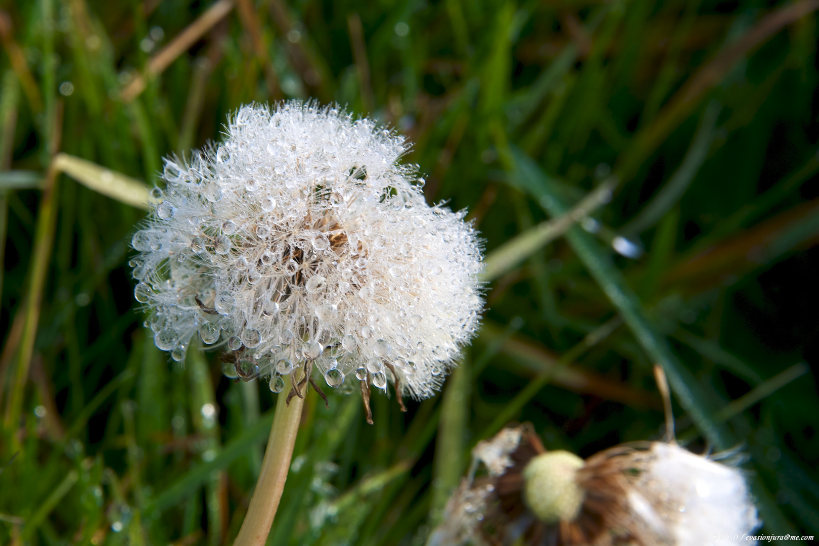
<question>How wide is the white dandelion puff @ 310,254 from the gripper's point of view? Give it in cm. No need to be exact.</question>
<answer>4 centimeters.</answer>
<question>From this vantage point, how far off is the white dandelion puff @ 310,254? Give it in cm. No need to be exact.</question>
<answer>10 centimeters.</answer>
